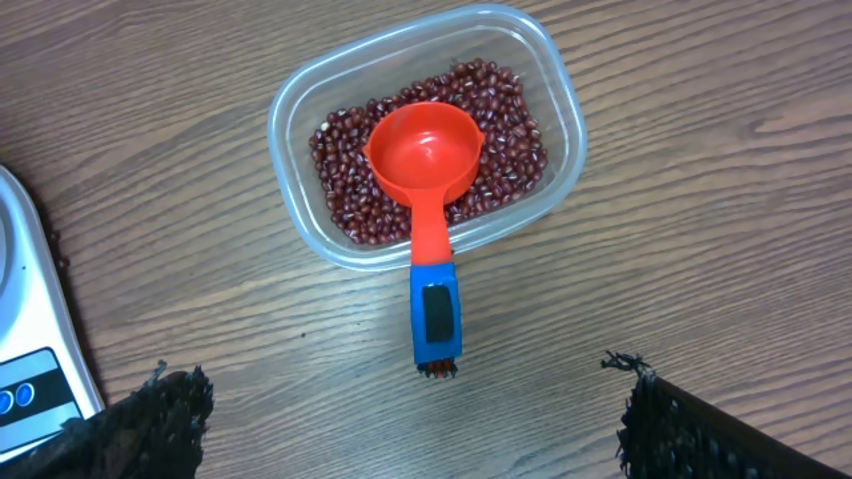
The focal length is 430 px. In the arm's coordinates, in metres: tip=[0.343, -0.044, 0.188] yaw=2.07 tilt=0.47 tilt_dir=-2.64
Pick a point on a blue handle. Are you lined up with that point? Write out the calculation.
Blue handle: at (435, 305)
Spot straight below the gripper: (423, 322)
Gap right in the picture ≈ 0.007 m
Gap up in the picture ≈ 0.008 m
Picture right, in the arm's axes = (cos(yaw), sin(yaw)) = (cos(2.07), sin(2.07)) = (-0.479, 0.878)
Picture up, in the arm's axes = (-sin(yaw), cos(yaw)) = (-0.878, -0.479)
Move = gap right · picture right + gap up · picture up = 0.007 · (-0.479, 0.878) + 0.008 · (-0.878, -0.479) = (-0.010, 0.002) m
Target = tip + move = (0.343, -0.044) + (-0.010, 0.002) = (0.333, -0.042) m
Distance to move = √((-0.010)² + 0.002²) = 0.010 m
Lined up (within 0.02 m)? 0.010 < 0.02, so yes
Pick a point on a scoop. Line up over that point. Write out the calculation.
Scoop: at (421, 151)
Spot straight below the gripper: (423, 322)
Gap right in the picture ≈ -0.001 m
Gap up in the picture ≈ 0.094 m
Picture right, in the arm's axes = (cos(yaw), sin(yaw)) = (cos(2.07), sin(2.07)) = (-0.479, 0.878)
Picture up, in the arm's axes = (-sin(yaw), cos(yaw)) = (-0.878, -0.479)
Move = gap right · picture right + gap up · picture up = -0.001 · (-0.479, 0.878) + 0.094 · (-0.878, -0.479) = (-0.082, -0.046) m
Target = tip + move = (0.343, -0.044) + (-0.082, -0.046) = (0.261, -0.090) m
Distance to move = √((-0.082)² + (-0.046)²) = 0.094 m
Lined up to begin with (within 0.02 m)? 0.094 ≥ 0.02, so no
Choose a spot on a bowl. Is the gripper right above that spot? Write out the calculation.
Bowl: at (493, 32)
Spot straight below the gripper: (423, 322)
Gap right in the picture ≈ 0.039 m
Gap up in the picture ≈ 0.152 m
Picture right, in the arm's axes = (cos(yaw), sin(yaw)) = (cos(2.07), sin(2.07)) = (-0.479, 0.878)
Picture up, in the arm's axes = (-sin(yaw), cos(yaw)) = (-0.878, -0.479)
Move = gap right · picture right + gap up · picture up = 0.039 · (-0.479, 0.878) + 0.152 · (-0.878, -0.479) = (-0.152, -0.039) m
Target = tip + move = (0.343, -0.044) + (-0.152, -0.039) = (0.191, -0.083) m
Distance to move = √((-0.152)² + (-0.039)²) = 0.157 m
Lined up (within 0.02 m)? 0.157 ≥ 0.02, so no
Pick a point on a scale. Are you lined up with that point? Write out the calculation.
Scale: at (48, 391)
Spot straight below the gripper: (423, 322)
Gap right in the picture ≈ -0.241 m
Gap up in the picture ≈ -0.058 m
Picture right, in the arm's axes = (cos(yaw), sin(yaw)) = (cos(2.07), sin(2.07)) = (-0.479, 0.878)
Picture up, in the arm's axes = (-sin(yaw), cos(yaw)) = (-0.878, -0.479)
Move = gap right · picture right + gap up · picture up = -0.241 · (-0.479, 0.878) + (-0.058) · (-0.878, -0.479) = (0.166, -0.184) m
Target = tip + move = (0.343, -0.044) + (0.166, -0.184) = (0.509, -0.228) m
Distance to move = √(0.166² + (-0.184)²) = 0.248 m
Lined up (within 0.02 m)? 0.248 ≥ 0.02, so no
